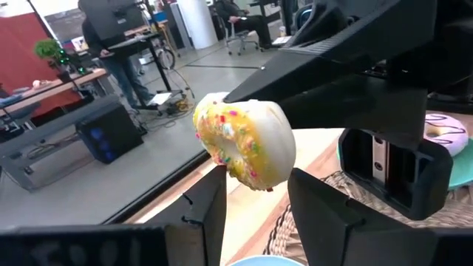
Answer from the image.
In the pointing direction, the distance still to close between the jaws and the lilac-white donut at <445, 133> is 268 mm.
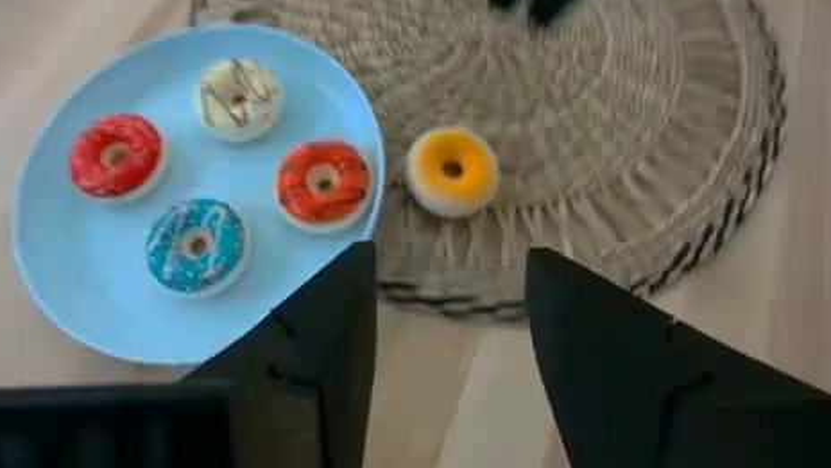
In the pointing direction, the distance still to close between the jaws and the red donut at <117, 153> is 195 mm.
